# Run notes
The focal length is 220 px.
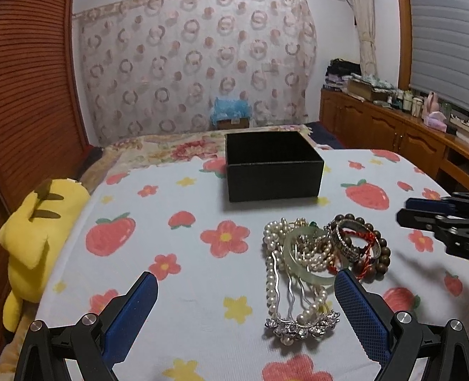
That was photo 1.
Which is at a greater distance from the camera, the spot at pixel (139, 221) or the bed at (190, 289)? It's the spot at pixel (139, 221).
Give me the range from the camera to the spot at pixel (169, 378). Estimated at 115 millimeters.
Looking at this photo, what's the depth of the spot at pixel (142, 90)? That's 1815 millimeters.
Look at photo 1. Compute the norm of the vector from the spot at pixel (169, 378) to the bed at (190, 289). They're about 88 millimeters apart.
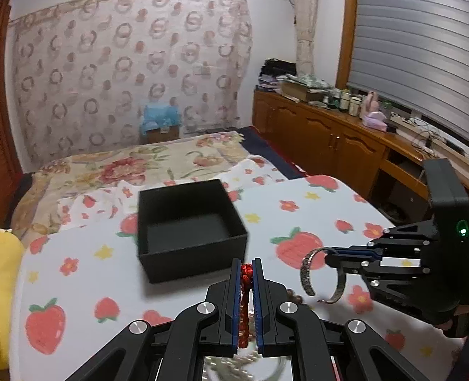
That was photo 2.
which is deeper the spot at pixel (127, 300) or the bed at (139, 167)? The bed at (139, 167) is deeper.
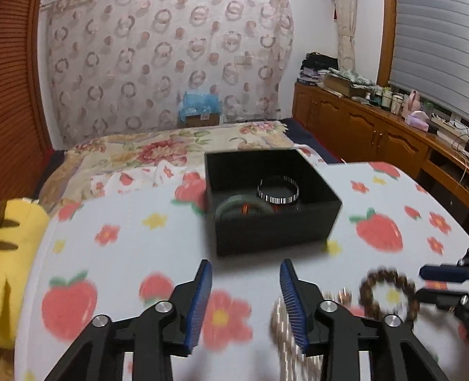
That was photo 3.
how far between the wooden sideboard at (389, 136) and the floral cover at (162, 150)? It's about 1395 millimeters.
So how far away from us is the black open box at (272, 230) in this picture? Somewhere near 200 millimeters.
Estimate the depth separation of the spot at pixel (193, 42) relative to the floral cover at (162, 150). 515 millimeters behind.
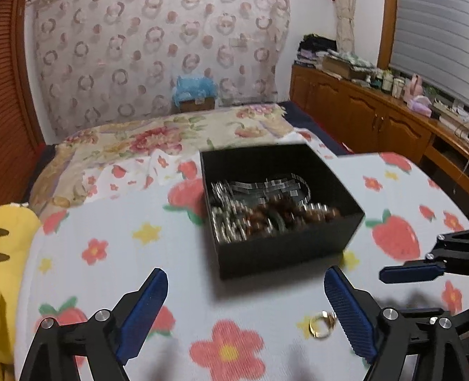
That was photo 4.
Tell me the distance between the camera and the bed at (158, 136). Its depth is about 1038 millimeters.
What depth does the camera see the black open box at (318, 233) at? Roughly 161 millimeters.
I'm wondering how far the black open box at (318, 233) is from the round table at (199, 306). About 113 millimeters.
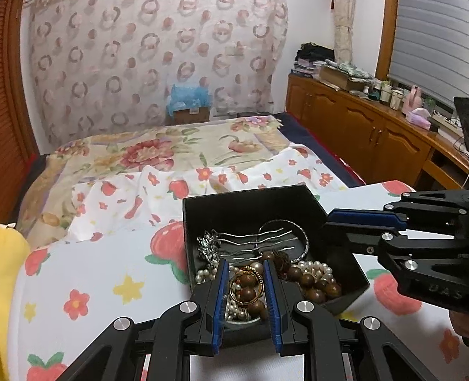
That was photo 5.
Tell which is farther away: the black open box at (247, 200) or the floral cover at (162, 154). The floral cover is more distant.
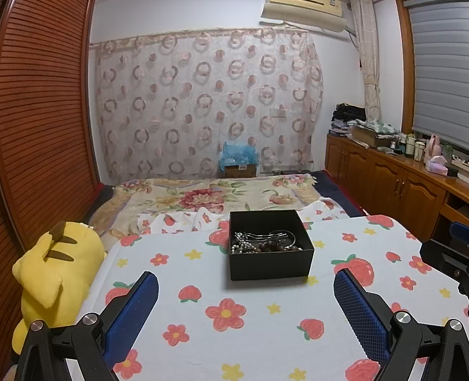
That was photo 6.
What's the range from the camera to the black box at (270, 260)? The camera is 306 millimeters from the black box at (270, 260).
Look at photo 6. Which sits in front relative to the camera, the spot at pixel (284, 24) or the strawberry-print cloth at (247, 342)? The closer one is the strawberry-print cloth at (247, 342).
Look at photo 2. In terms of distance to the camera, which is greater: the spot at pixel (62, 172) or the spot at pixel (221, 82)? The spot at pixel (221, 82) is more distant.
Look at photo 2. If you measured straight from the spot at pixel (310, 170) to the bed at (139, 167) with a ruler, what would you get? ~1281 millimeters
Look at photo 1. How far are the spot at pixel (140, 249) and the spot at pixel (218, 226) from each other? Best guess: 99 millimeters.
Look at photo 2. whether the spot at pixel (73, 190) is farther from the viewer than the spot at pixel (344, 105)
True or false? False.
